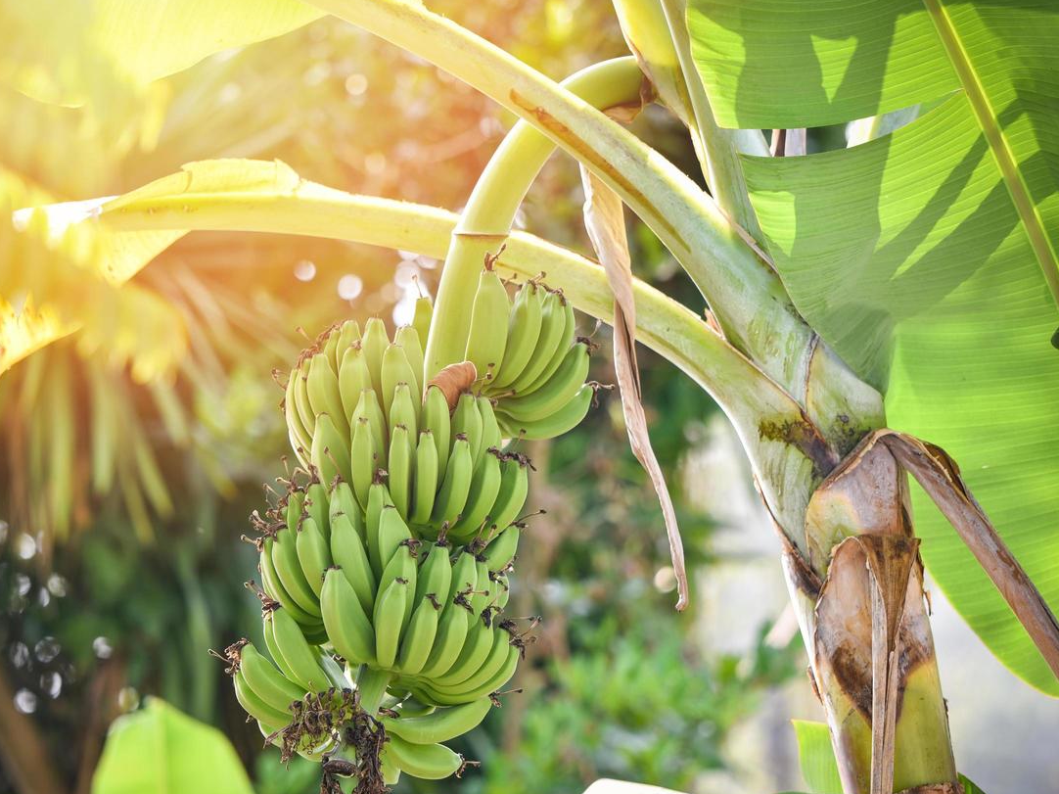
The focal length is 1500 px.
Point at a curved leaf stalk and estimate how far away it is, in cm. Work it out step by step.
Position in the image: (524, 256)
Edge pixels: (133, 193), (834, 456)
Apparent size = √((834 − 133)² + (456 − 193)²) = 749 px
Physical size ≈ 83.6 cm
Distance = focal length × physical size ÷ apparent size = 1500 × 83.6 ÷ 749 = 167.4 cm
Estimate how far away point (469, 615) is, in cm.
151.8
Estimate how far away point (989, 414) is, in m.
1.896
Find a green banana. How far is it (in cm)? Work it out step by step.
Position in the image: (487, 326)
Edge pixels: (483, 381), (492, 271)
Apparent size = √((492 − 483)² + (381 − 271)²) = 110 px
Physical size ≈ 11.8 cm
Distance = focal length × physical size ÷ apparent size = 1500 × 11.8 ÷ 110 = 160.9 cm
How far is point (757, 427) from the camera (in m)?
1.663
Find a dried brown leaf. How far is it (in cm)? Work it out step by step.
Position in the image: (624, 353)
Edge pixels: (590, 172), (680, 608)
Apparent size = √((680 − 590)² + (608 − 172)²) = 445 px
Physical size ≈ 47.8 cm
Distance = focal length × physical size ÷ apparent size = 1500 × 47.8 ÷ 445 = 161.1 cm
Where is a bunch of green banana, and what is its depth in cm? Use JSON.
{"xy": [404, 535], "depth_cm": 151.8}
